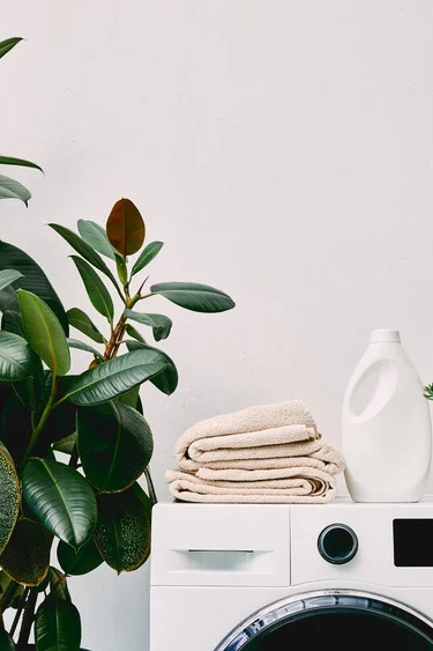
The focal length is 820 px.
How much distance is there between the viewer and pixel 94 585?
1.70 meters

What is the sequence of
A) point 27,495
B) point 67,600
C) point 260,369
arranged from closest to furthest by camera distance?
point 27,495 < point 67,600 < point 260,369

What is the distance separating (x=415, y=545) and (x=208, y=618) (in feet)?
1.07

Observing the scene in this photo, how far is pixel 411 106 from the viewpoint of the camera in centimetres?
178

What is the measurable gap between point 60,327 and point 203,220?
0.67 meters

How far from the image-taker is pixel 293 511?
4.02ft

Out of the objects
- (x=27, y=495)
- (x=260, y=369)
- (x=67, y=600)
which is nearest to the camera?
(x=27, y=495)

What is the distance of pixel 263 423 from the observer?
1320mm

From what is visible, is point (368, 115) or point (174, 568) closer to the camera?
point (174, 568)

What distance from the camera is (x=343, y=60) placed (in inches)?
70.5

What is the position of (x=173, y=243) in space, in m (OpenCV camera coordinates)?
(-0.09, -0.18, 1.77)

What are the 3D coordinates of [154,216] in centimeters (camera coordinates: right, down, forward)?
(-14, -24, 178)

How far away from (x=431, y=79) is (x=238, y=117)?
0.42 metres

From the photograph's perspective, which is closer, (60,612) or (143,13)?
(60,612)

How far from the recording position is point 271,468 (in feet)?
4.28

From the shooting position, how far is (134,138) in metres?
1.80

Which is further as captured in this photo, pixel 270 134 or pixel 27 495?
pixel 270 134

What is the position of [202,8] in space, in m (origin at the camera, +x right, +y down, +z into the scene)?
(-0.03, -0.70, 1.81)

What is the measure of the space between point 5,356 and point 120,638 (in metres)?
0.84

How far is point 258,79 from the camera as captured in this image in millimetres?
1796

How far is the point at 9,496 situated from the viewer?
3.67ft

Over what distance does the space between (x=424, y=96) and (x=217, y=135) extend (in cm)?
45

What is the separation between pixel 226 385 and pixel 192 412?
0.09 meters
